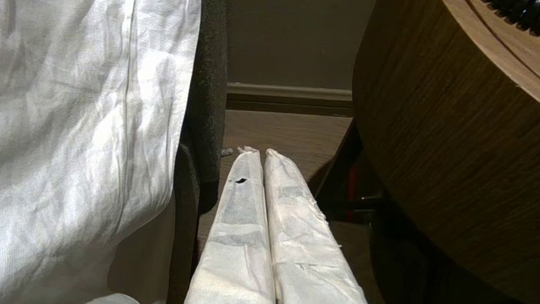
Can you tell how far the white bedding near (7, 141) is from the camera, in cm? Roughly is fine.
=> Around 14 cm.
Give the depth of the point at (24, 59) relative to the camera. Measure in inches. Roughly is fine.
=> Around 6 in.
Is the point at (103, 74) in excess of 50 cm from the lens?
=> No.
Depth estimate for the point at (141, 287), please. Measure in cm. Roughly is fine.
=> Around 31 cm.
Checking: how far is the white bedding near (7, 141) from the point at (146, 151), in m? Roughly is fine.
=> Around 0.08 m.
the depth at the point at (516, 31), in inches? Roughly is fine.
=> Around 9 in.
